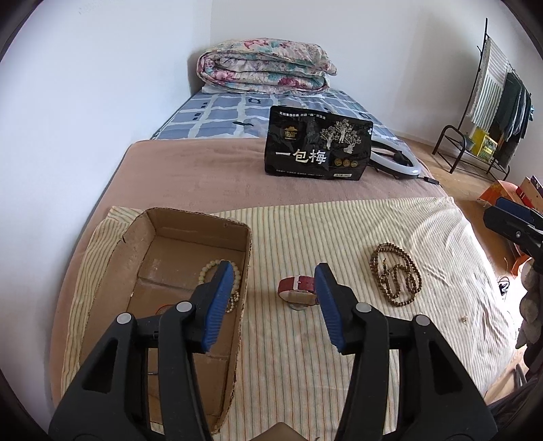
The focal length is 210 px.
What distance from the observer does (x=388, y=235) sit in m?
0.36

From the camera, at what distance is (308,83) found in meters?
0.98

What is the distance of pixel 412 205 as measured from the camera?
0.44 meters

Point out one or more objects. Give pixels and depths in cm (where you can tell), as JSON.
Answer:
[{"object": "red-strapped wristwatch", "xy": [298, 288], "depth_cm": 22.8}, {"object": "cream bead bracelet", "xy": [234, 281]}, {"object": "striped cloth", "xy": [339, 231], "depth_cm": 36.0}, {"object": "open cardboard box", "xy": [190, 221], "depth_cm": 27.9}]

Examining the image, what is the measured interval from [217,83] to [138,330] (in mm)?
1149

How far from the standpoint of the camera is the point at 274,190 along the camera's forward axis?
1.391 feet

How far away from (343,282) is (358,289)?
2.8 cm

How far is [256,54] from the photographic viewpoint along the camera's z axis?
2.702 feet

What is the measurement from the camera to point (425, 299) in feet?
0.88

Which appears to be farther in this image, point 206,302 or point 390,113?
point 390,113

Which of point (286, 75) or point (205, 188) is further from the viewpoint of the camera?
point (286, 75)

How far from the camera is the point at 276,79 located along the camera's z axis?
950 mm

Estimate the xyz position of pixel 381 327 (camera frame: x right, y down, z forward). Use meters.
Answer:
(0.040, 0.041, 0.060)

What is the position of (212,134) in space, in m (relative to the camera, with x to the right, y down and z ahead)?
(-0.184, -0.245, 0.596)

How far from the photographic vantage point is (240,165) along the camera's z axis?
0.47 m

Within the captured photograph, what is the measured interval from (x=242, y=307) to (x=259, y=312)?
0.210ft

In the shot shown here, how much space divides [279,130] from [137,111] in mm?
456

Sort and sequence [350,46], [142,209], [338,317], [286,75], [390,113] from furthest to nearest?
[390,113]
[350,46]
[286,75]
[142,209]
[338,317]
